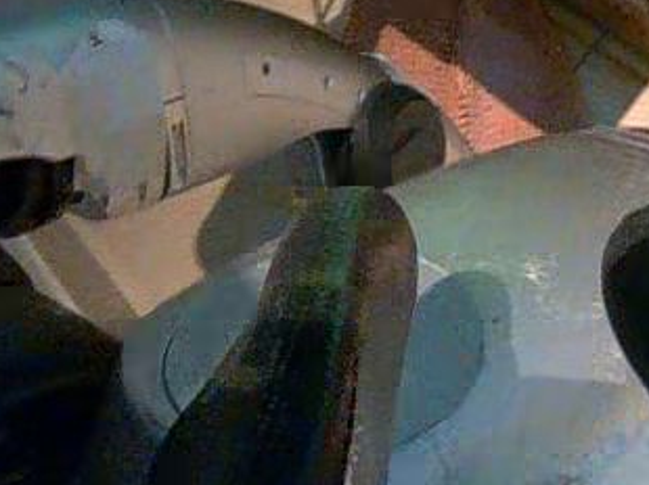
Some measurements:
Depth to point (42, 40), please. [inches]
I'd say 12.8 inches.

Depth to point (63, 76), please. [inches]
I'd say 13.0 inches.

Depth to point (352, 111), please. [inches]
I'd say 18.7 inches.

